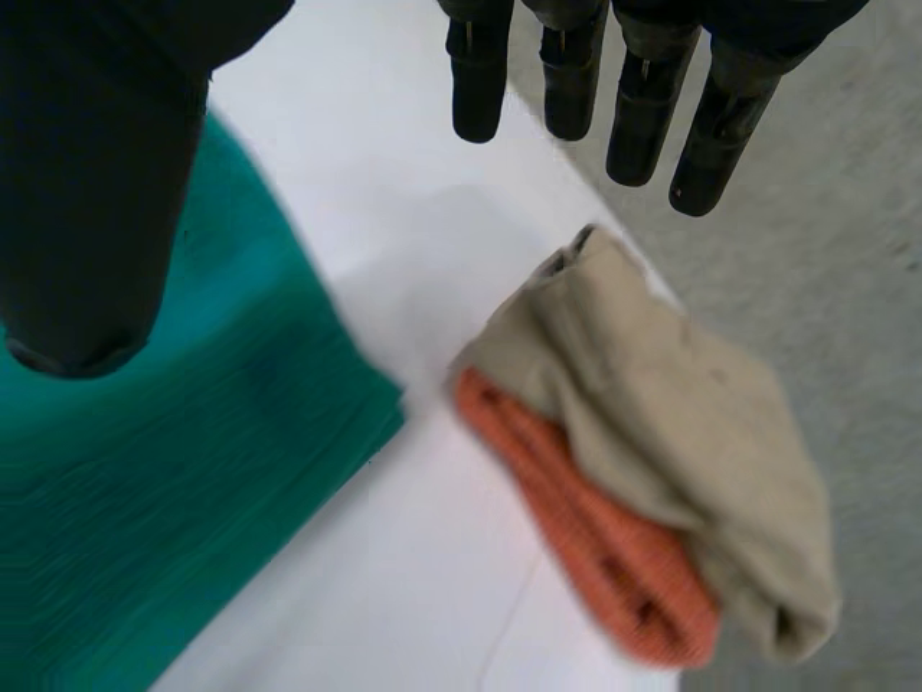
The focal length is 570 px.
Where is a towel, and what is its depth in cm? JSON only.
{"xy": [625, 562], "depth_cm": 30.5}
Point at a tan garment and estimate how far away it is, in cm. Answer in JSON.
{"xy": [680, 426], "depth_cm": 27.9}
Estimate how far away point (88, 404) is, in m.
0.204
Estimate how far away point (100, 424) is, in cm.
20.3
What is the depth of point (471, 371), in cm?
30.8
